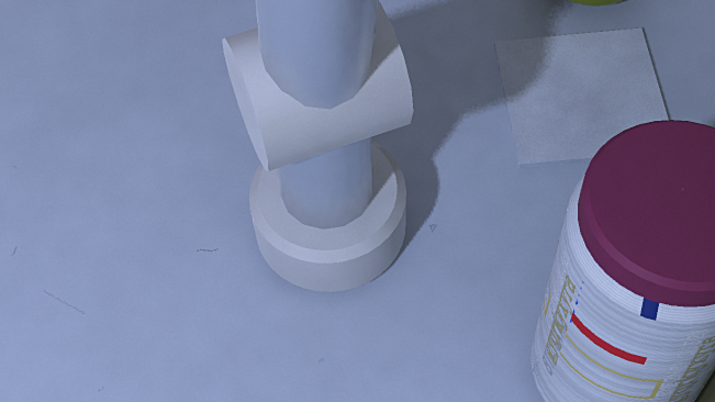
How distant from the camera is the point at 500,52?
0.559 metres

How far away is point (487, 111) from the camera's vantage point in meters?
0.545

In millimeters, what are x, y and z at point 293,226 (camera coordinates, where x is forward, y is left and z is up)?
(473, 27, -11)

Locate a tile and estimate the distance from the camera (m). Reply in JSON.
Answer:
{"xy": [576, 92], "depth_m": 0.545}

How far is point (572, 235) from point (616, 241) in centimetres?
2.4

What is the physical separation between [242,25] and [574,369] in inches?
10.46

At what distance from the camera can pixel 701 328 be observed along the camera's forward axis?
0.357 m

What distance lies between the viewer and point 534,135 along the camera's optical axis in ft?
1.747

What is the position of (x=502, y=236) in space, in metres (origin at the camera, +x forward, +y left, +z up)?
(0.508, -0.066, -0.016)

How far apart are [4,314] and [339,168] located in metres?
0.175

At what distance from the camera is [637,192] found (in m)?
0.356

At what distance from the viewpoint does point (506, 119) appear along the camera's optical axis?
542mm

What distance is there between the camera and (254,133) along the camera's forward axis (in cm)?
41.5

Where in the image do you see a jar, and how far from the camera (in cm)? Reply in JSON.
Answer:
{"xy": [654, 277], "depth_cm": 34.2}

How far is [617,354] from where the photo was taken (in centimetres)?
38.4
